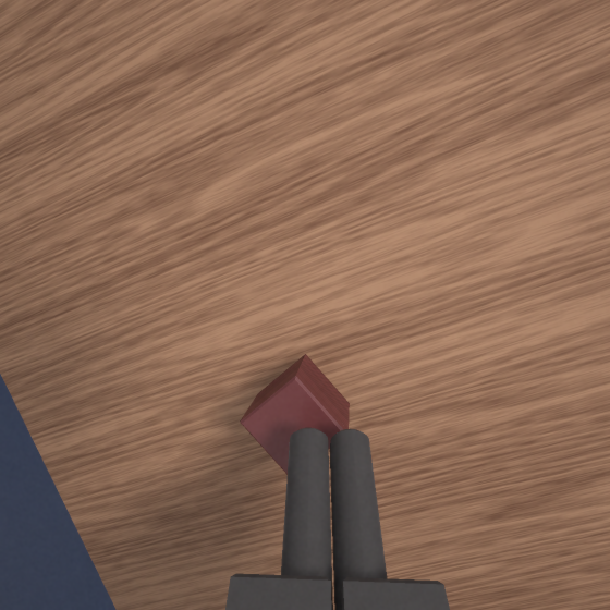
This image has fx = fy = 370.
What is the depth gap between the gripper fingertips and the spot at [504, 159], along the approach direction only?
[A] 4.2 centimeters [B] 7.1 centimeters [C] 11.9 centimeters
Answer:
B
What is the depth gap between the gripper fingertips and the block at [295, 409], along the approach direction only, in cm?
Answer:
1.1 centimeters
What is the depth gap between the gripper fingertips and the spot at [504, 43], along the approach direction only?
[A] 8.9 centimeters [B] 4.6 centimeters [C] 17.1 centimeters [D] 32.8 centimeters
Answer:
A
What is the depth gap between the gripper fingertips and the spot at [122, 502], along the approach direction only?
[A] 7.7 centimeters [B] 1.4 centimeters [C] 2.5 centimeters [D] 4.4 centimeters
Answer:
B
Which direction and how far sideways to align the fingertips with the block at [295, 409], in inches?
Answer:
0.5 inches to the left
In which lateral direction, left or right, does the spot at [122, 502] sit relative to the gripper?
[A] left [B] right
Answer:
A
